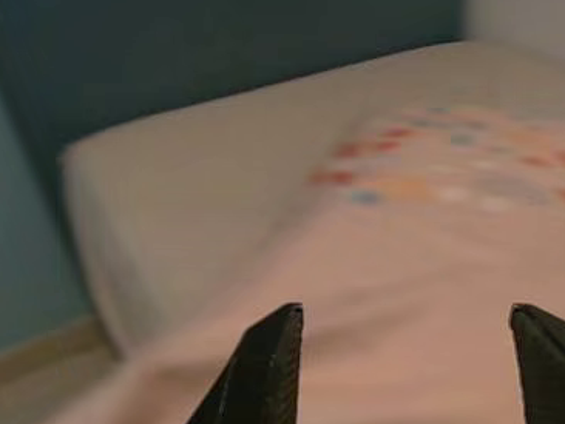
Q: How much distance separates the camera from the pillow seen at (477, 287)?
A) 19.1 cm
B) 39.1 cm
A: B) 39.1 cm
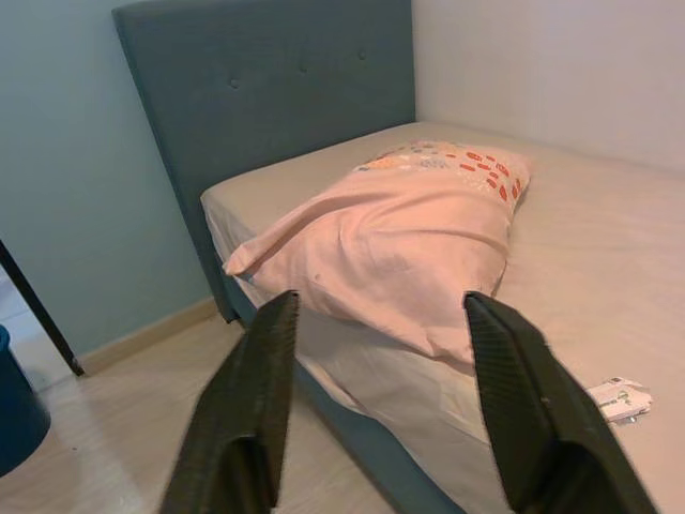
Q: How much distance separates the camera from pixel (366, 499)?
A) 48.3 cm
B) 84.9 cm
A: B) 84.9 cm
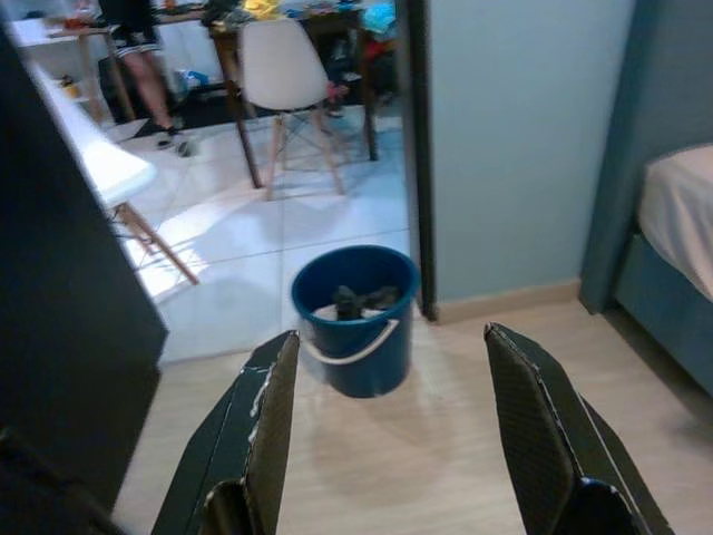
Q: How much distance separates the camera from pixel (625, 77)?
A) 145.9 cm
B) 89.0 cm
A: B) 89.0 cm
